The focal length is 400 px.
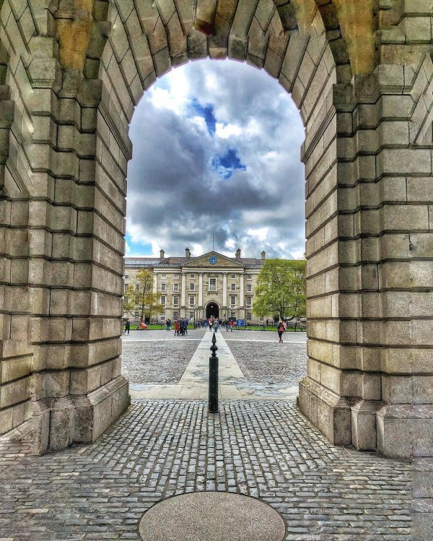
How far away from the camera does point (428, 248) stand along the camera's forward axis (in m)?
5.55

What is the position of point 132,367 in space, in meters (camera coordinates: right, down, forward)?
(-3.06, 3.51, 14.48)

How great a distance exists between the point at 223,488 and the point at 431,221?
14.5 feet

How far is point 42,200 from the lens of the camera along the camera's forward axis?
563 cm

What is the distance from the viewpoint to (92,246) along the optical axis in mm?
6035

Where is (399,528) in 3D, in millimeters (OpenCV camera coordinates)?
(1582, 2227, 3443)

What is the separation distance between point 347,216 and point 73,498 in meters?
5.05

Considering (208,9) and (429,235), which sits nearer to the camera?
(429,235)

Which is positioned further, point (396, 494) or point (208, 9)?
point (208, 9)

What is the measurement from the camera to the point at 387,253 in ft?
18.2

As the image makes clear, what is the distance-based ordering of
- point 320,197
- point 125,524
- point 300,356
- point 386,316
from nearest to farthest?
point 125,524 < point 386,316 < point 320,197 < point 300,356

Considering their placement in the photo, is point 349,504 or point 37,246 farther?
point 37,246

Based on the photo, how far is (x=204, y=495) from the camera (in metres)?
4.00

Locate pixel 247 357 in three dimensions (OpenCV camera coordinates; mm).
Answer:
(1425, 4023, 18500)

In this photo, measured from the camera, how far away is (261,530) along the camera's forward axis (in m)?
3.34

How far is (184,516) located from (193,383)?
23.8ft

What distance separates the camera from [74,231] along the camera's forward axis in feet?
19.6

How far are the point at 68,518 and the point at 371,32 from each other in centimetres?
726

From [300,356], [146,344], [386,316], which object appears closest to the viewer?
[386,316]

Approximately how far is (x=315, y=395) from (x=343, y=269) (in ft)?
7.39

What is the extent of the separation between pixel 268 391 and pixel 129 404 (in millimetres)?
3433

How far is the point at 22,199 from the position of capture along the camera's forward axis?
509cm

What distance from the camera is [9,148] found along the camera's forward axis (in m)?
4.00
